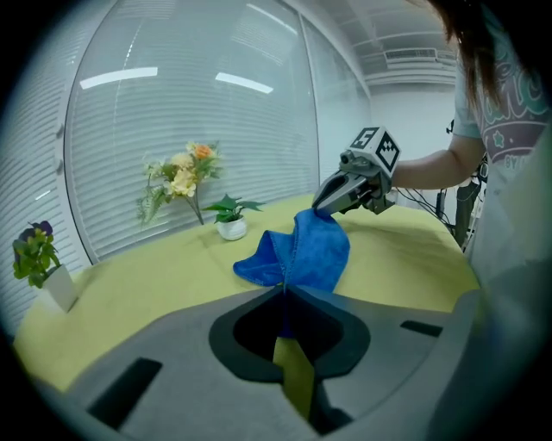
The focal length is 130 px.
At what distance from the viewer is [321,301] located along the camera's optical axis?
78 millimetres

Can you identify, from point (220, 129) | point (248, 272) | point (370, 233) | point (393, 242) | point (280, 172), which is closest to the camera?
point (248, 272)

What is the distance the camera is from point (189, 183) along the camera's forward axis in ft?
0.88

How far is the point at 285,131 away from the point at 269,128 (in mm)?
95

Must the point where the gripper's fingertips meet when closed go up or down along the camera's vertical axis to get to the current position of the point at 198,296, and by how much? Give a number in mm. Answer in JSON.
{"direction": "down", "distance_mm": 40}

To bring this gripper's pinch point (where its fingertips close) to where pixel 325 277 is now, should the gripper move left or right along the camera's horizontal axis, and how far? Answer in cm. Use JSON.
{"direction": "right", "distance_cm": 4.6}

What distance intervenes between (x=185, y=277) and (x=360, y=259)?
264 mm

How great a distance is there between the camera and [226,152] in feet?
1.30

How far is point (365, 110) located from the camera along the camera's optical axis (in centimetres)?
142.2

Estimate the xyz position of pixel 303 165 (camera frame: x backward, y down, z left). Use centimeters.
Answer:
(-67.9, -30.0, -12.4)

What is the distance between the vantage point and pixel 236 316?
0.06m

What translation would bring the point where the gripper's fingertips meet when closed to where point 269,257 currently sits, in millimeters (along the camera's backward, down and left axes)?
(-61, -3, 23)

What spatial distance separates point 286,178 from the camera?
0.62 m

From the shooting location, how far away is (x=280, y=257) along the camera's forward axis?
0.17 meters

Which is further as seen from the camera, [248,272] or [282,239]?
[282,239]

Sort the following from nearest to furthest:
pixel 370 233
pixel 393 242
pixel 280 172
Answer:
pixel 393 242 < pixel 370 233 < pixel 280 172

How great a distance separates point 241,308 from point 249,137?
1.755 ft

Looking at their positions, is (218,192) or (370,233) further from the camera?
(218,192)

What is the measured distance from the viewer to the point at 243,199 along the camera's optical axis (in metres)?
0.49

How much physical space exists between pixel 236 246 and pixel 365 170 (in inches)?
10.79

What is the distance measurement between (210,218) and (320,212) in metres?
0.35

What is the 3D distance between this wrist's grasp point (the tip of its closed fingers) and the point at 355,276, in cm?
9.9

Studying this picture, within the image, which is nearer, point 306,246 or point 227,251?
point 306,246

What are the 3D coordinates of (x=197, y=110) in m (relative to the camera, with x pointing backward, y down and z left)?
(-0.287, -0.337, 0.256)

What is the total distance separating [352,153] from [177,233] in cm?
46.6

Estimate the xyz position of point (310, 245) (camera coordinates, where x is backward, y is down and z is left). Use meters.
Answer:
(-0.178, 0.036, -0.042)

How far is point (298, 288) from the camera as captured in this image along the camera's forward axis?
101 millimetres
